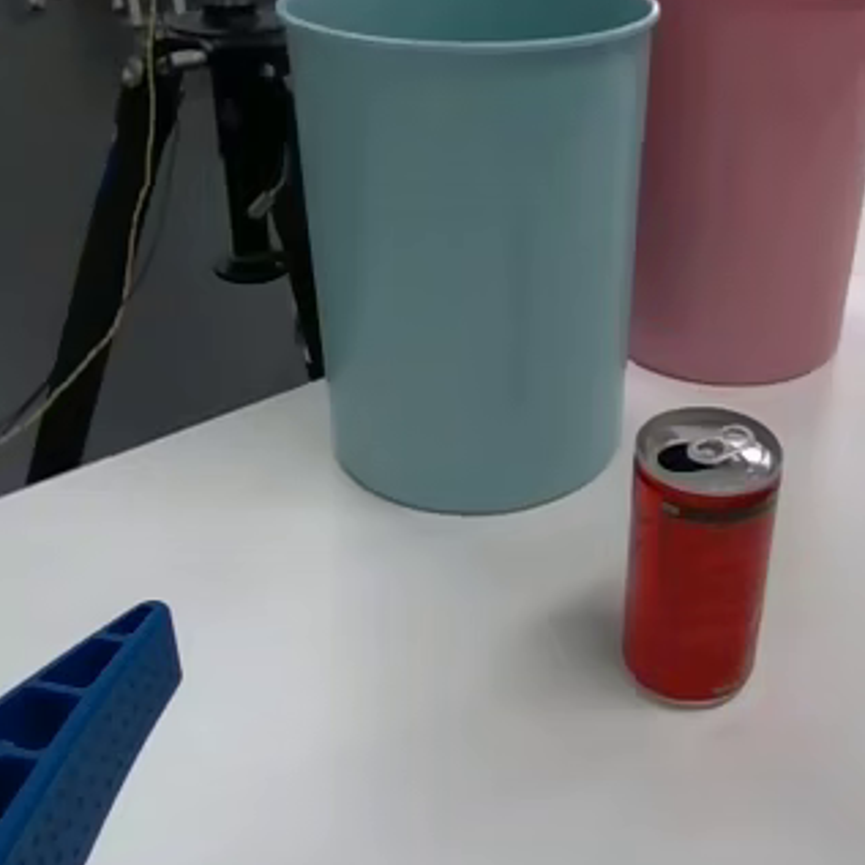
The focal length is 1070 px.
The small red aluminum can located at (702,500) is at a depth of 14.0 inches.
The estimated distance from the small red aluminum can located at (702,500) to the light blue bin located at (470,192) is 6.1 inches.
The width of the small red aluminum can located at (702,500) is 1.9 inches.
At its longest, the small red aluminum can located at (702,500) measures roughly 4.4 inches.
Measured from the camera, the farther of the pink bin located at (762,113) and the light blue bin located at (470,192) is the pink bin.
